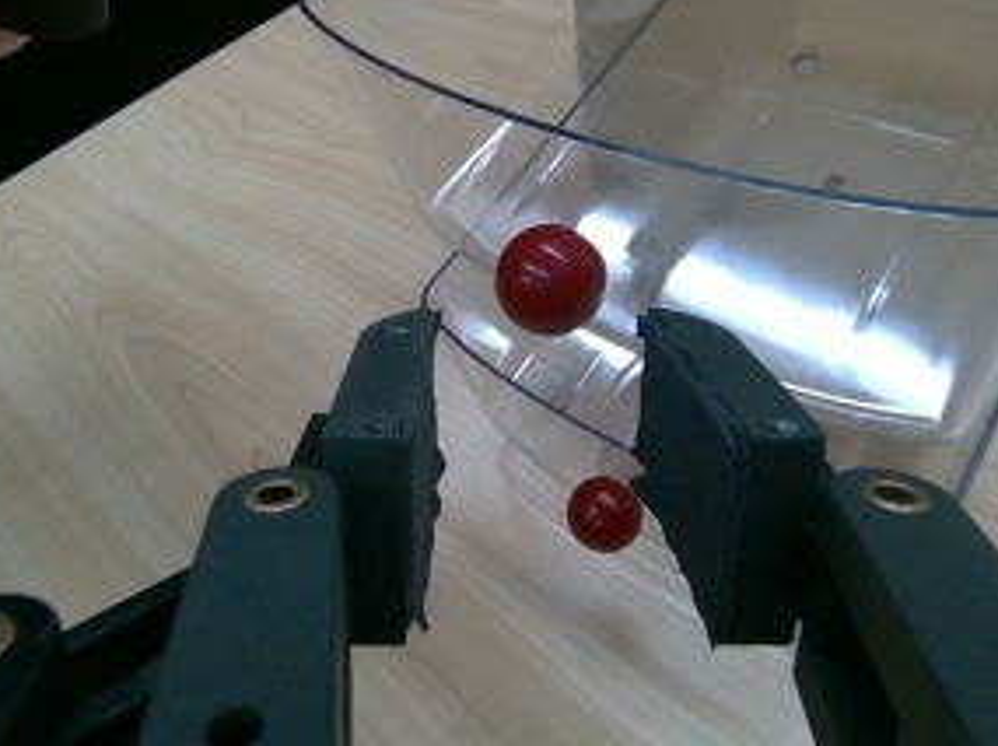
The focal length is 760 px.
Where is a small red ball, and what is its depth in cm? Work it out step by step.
Location: (607, 509)
Opposite edges: (605, 478), (605, 551)
Apparent size = 551 - 478 = 73 px
Actual size ≈ 1.6 cm
Depth = focal length × actual size / apparent size = 760 × 1.6 / 73 = 16.7 cm
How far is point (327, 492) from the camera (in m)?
0.069
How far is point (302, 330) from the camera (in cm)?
29.0
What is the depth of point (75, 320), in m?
0.320
